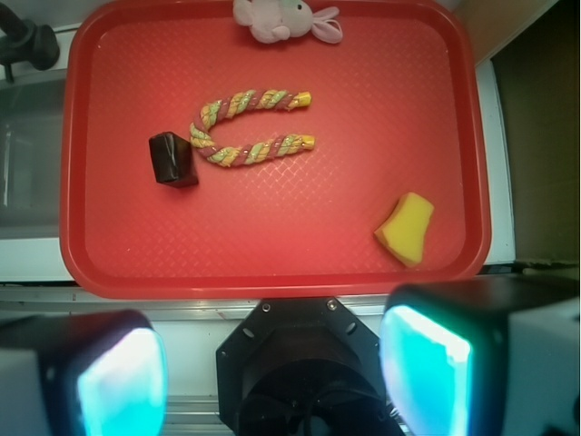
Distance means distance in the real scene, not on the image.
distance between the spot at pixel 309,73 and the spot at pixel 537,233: 0.280 metres
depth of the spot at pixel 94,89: 0.295 metres
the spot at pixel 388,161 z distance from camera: 0.294 metres
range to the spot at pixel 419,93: 0.300 metres
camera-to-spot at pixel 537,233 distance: 0.277 metres
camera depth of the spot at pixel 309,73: 0.299 metres
